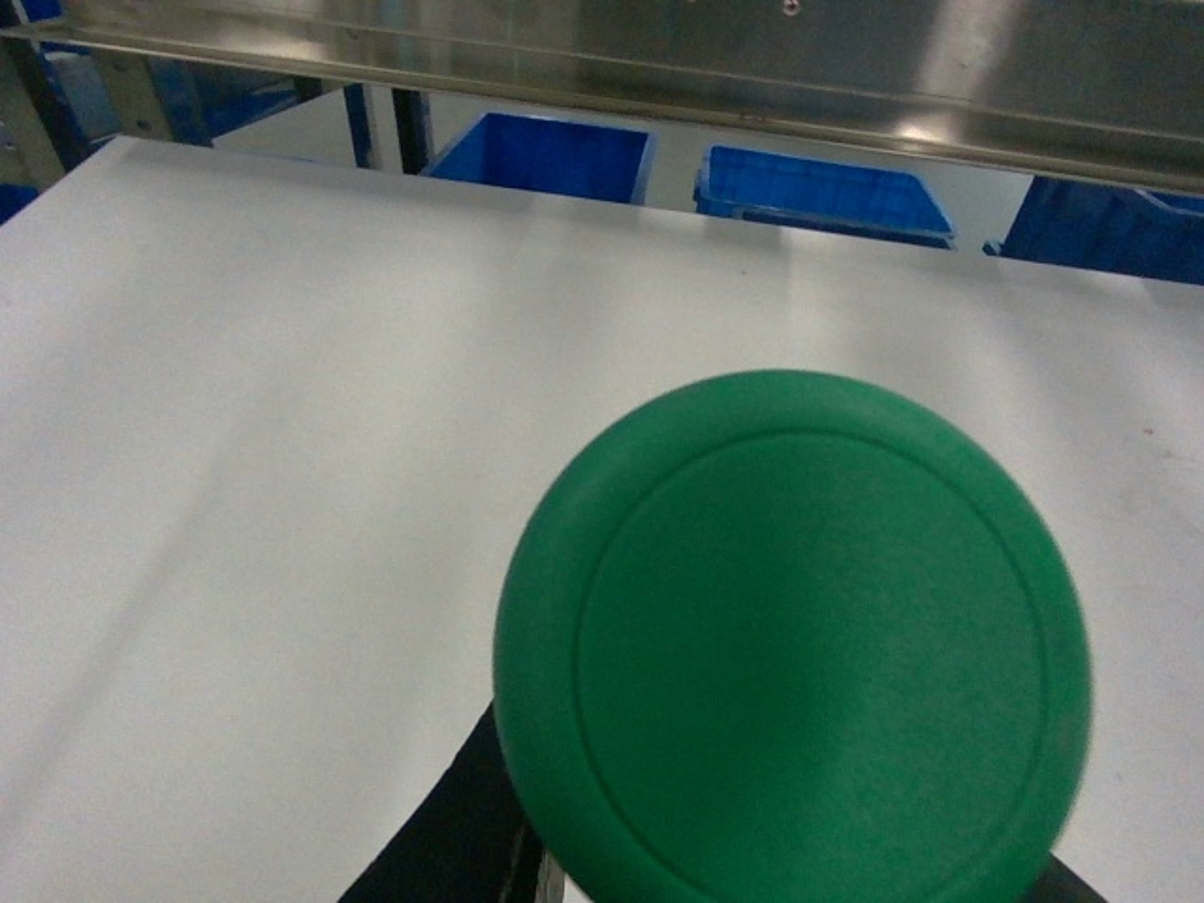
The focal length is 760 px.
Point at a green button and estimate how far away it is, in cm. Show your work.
Position in the image: (794, 649)
Edges: (495, 636), (1086, 636)
Span in the image = 1086 − 495 = 591 px
Real span ≈ 5.3 cm
Depth = focal length × real span / span in the image = 760 × 5.3 / 591 = 6.8 cm
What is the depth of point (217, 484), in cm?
35.5
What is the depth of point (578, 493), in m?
0.068
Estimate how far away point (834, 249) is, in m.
0.543
